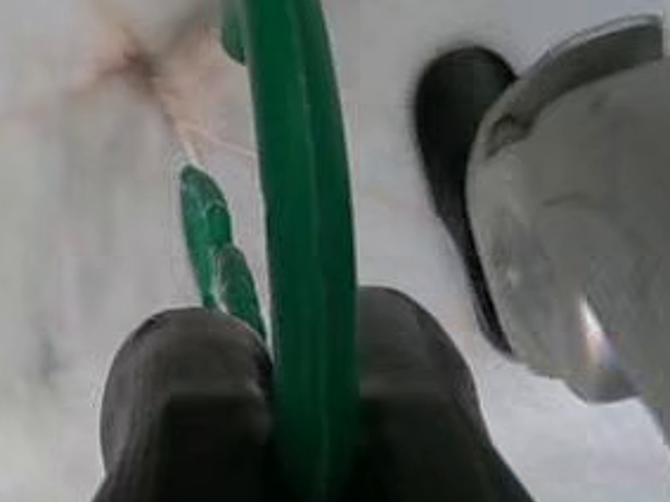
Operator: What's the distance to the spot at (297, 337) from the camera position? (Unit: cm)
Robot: The camera is 6.8 cm from the spot at (297, 337).
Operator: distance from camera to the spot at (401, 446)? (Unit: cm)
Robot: It's roughly 6.7 cm from the lens.
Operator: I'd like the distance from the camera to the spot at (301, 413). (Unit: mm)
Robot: Close to 67 mm.
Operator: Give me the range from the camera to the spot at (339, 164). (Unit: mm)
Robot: The spot at (339, 164) sits about 71 mm away.
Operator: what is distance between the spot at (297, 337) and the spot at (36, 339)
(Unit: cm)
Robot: 63.6 cm or so.
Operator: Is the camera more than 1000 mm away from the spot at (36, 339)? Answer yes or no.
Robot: No
